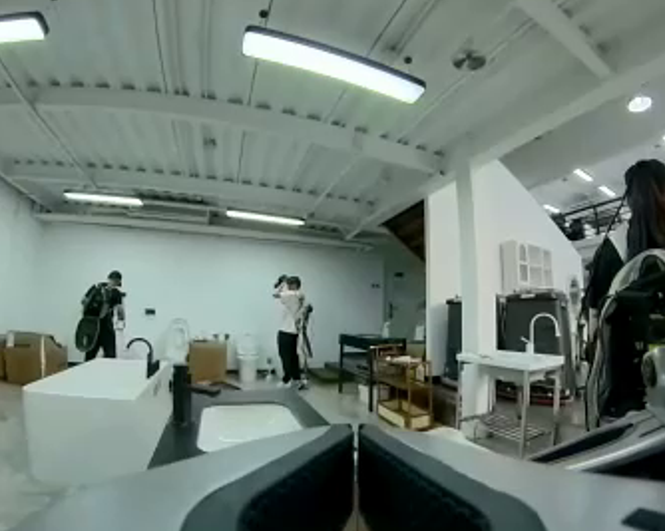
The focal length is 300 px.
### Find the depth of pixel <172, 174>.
~380 centimeters

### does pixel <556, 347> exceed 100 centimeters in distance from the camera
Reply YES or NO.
YES

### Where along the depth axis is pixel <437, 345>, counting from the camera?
~337 centimeters

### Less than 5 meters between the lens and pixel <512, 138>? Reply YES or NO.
YES

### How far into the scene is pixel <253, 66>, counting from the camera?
~207 centimeters

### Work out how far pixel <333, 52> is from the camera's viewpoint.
~157 centimeters

